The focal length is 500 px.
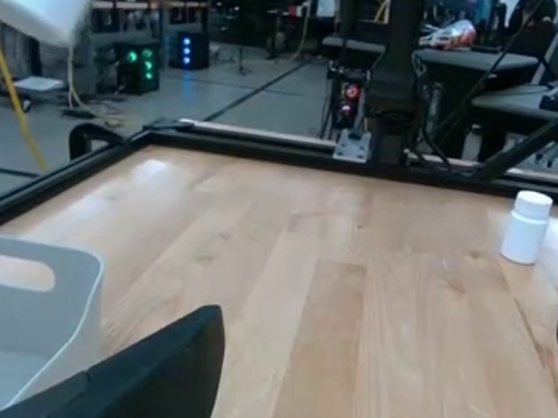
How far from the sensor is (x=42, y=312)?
335 millimetres

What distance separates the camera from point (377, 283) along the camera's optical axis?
18.10 inches

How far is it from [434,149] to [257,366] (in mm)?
580

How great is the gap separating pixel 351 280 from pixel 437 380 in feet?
0.468

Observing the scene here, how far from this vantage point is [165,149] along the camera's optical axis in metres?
0.797

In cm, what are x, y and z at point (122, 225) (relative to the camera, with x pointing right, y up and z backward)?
(-16.1, -1.7, -54.0)

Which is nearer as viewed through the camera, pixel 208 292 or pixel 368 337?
pixel 368 337

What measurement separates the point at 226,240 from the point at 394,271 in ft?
0.571

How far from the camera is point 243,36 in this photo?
5080 mm

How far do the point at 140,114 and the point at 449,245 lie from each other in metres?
4.137

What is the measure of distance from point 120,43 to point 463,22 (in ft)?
12.902

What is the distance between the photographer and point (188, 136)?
2.712 ft

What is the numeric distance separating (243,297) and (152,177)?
0.313 metres

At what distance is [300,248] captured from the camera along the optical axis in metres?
0.518

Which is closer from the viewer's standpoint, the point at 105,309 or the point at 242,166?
the point at 105,309

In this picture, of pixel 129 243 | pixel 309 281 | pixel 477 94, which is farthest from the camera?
pixel 477 94

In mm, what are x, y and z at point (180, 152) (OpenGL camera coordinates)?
(-147, 85, -787)

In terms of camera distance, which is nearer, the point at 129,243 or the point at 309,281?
the point at 309,281

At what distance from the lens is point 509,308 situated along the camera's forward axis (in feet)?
1.415

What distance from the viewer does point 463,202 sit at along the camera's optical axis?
68.8cm

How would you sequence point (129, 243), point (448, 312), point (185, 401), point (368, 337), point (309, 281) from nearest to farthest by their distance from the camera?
point (185, 401) → point (368, 337) → point (448, 312) → point (309, 281) → point (129, 243)

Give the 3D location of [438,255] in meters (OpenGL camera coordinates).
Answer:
(0.174, -0.051, -0.524)

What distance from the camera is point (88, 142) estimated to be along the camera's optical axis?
0.752 meters
